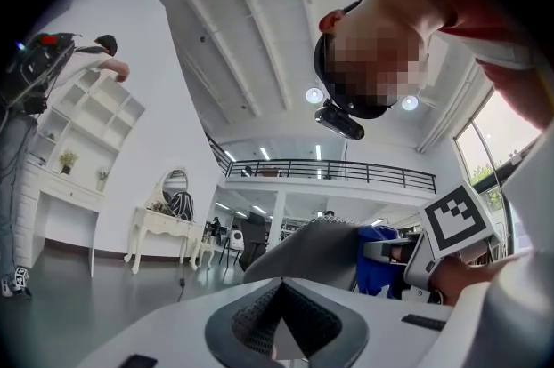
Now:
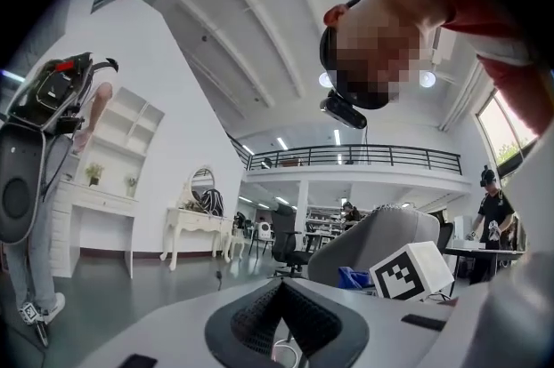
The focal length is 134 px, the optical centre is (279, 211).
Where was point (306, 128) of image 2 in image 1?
[289, 141]
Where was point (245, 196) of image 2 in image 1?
[222, 203]
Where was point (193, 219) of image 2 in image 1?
[160, 221]
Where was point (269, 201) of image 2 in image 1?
[246, 209]
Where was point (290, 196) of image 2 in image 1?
[267, 205]
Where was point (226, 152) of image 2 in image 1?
[204, 155]
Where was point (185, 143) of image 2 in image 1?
[162, 142]
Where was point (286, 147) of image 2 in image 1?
[268, 157]
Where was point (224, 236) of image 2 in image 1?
[192, 242]
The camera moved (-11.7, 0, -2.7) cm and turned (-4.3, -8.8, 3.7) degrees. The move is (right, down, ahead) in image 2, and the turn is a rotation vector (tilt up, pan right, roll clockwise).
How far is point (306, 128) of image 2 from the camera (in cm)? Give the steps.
Match in image 1: (289, 141)
Lens distortion: too large to triangulate
Depth by eye ≈ 573.4 cm
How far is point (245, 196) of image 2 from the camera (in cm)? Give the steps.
Match in image 1: (222, 203)
Lens distortion: small
Without the rotation = (222, 203) rotated by (4.3, 8.8, -3.7) degrees = (244, 196)
Shift in x = 244 - 245 = -1 px, too small to triangulate
Depth by eye ≈ 797.6 cm
